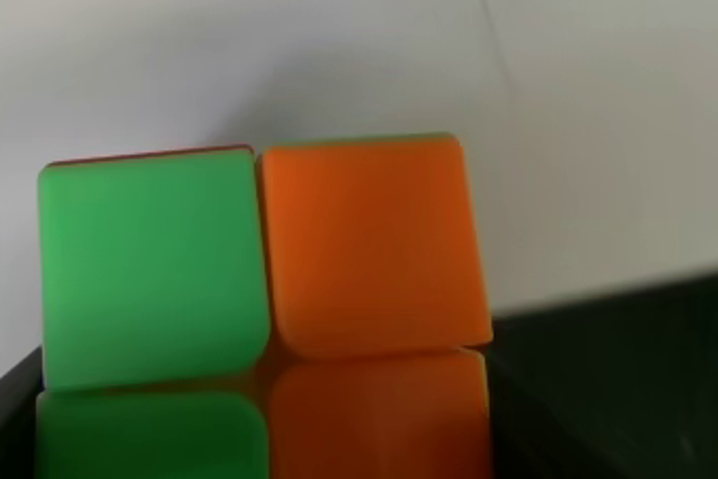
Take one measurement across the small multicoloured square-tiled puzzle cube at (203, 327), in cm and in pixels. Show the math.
Physical span ≈ 5.1 cm
Edges: (45, 327), (488, 327)
Span in pixels = 488 - 45 = 443 px
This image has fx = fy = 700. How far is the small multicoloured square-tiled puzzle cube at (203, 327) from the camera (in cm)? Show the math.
Depth = focal length · physical span / span in pixels = 700 · 5.1 / 443 = 8.1 cm
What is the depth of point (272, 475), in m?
0.07
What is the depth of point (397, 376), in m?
0.08
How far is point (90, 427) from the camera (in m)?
0.07
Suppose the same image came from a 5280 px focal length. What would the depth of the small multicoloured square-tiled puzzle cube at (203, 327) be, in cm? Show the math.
Depth = focal length · physical span / span in pixels = 5280 · 5.1 / 443 = 60.8 cm
